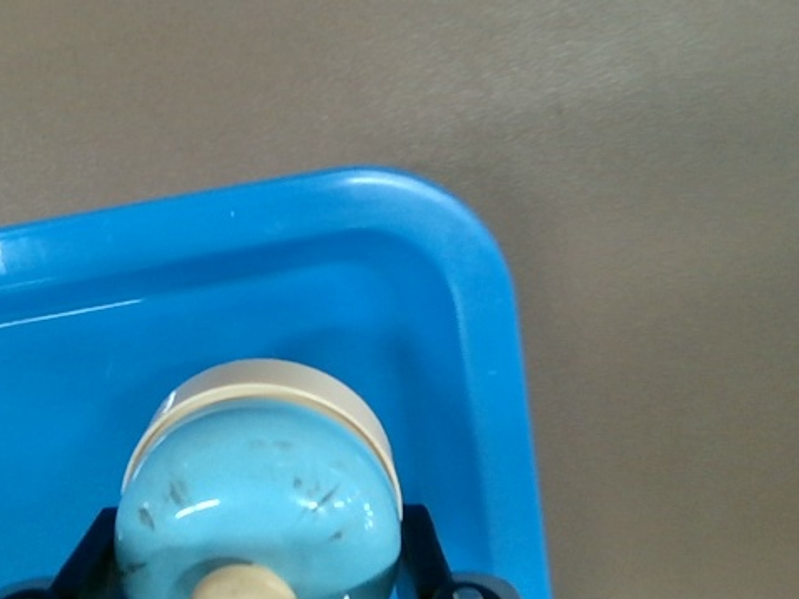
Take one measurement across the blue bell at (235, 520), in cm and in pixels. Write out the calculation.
Physical size ≈ 5.5 cm
Opposite edges: (116, 520), (402, 520)
Size in pixels = 402 - 116 = 286 px
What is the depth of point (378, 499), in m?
0.12
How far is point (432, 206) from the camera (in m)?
0.15
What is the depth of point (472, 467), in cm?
16.1
